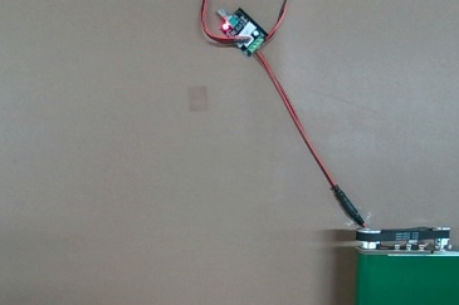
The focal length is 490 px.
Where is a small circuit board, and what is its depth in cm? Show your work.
Location: (239, 25)
Endpoints: (221, 8), (259, 46)
Size in the image = sqrt((259 - 221)**2 + (46 - 8)**2) = 54 px
Real size ~ 6.5 cm
Distance = focal length * real size / size in the image = 490 * 6.5 / 54 = 59.0 cm
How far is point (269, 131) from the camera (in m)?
0.600
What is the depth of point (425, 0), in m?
0.592
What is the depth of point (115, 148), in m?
0.596
